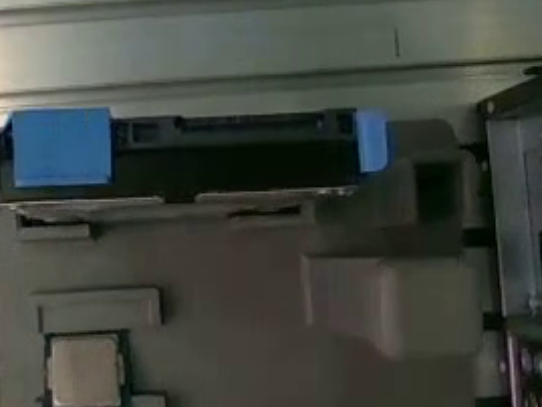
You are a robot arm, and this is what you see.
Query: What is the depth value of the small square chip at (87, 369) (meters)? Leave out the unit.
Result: 0.345
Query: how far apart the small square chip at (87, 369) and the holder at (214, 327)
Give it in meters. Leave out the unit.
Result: 0.060
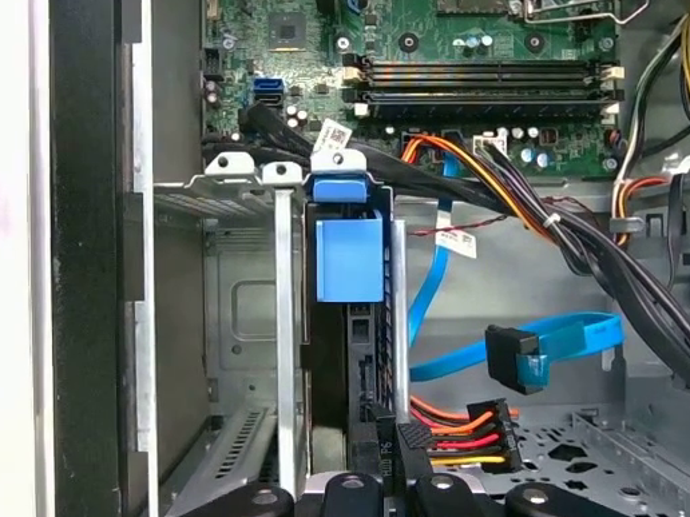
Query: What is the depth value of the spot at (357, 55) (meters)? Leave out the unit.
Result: 0.287
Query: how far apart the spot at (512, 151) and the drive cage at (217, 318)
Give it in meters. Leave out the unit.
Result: 0.201
